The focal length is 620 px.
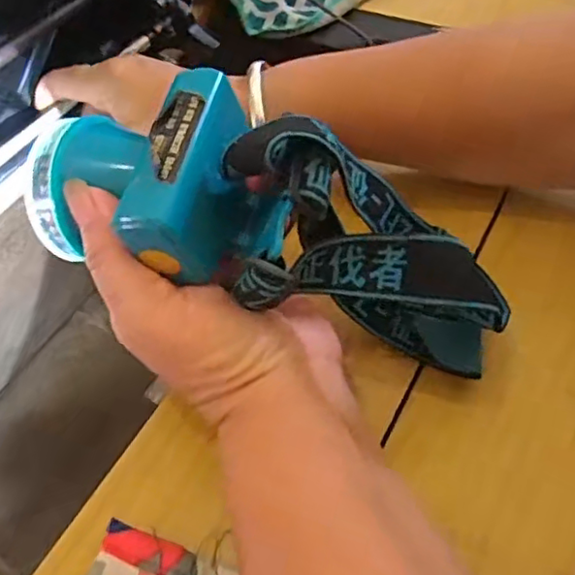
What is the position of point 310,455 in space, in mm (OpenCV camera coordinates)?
(7, 52, 203)

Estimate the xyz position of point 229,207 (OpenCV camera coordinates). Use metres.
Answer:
(-0.020, -0.027, 0.200)

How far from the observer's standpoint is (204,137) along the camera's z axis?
20.5cm

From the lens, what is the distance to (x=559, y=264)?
319 mm

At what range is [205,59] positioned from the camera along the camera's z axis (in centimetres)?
42.1

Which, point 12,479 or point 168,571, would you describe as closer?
point 168,571

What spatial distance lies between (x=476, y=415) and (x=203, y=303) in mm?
131

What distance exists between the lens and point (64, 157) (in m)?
0.221

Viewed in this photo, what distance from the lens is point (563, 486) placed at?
256 millimetres

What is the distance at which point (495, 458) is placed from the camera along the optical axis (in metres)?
0.260

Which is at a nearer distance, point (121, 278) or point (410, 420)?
point (121, 278)

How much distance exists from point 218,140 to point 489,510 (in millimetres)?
168

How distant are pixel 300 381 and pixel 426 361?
84mm

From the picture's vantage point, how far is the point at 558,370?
29.1cm

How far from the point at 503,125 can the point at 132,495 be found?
22.6 centimetres

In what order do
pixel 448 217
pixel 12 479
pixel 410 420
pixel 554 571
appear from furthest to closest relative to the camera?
pixel 12 479, pixel 448 217, pixel 410 420, pixel 554 571

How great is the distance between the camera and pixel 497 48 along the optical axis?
268 mm

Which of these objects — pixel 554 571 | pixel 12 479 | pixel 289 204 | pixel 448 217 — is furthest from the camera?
pixel 12 479

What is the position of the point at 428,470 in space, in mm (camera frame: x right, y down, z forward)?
(53, 69, 252)

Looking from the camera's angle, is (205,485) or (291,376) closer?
(291,376)

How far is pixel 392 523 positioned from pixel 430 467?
5.8 cm

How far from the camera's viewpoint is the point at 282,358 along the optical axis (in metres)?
0.217

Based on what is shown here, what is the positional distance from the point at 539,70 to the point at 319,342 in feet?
0.504
